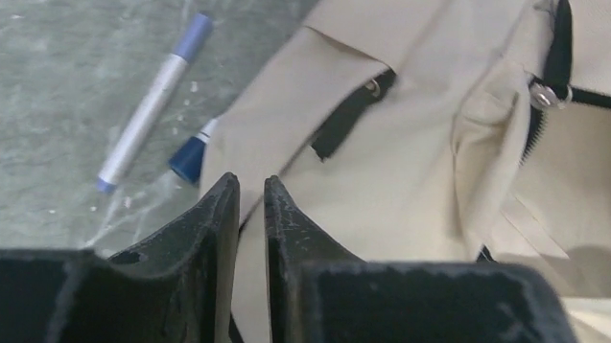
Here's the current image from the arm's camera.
Query: Within 45 mm, is the end effector aimed at the cream fabric at x=423, y=192?
Options: Yes | No
Result: No
Query: Would a 40 mm advance of the TCP along its approach vector fall short of the cream fabric at x=423, y=192?
Options: Yes | No
Result: No
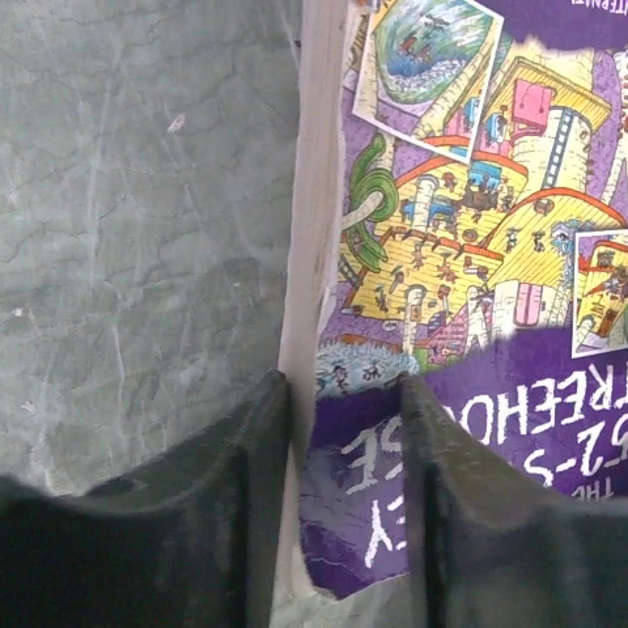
Query: Would a 30 mm advance of the TCP along its approach vector fall short of the cover at x=521, y=111?
Options: Yes | No
Result: Yes
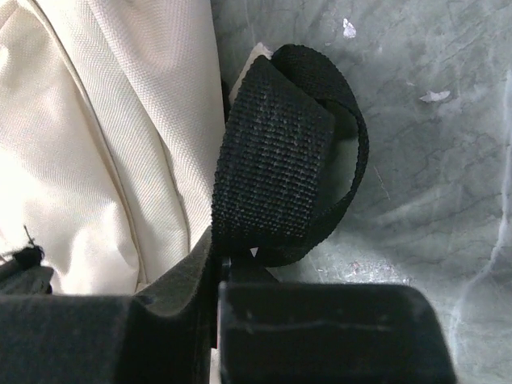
Query: Would a 100 mm advance of the TCP along its approach vector fall short of the cream fabric at x=61, y=94?
Options: No | Yes
Result: No
